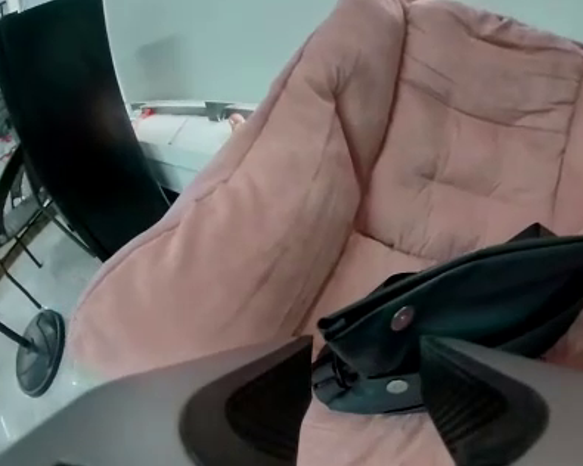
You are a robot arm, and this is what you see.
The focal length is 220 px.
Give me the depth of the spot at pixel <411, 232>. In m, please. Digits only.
0.361
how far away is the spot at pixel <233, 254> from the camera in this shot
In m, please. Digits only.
0.209
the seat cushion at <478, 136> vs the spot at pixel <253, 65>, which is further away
spot at pixel <253, 65>
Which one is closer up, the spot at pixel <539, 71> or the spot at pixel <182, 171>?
spot at pixel <539, 71>
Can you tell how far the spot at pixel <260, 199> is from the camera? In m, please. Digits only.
0.242
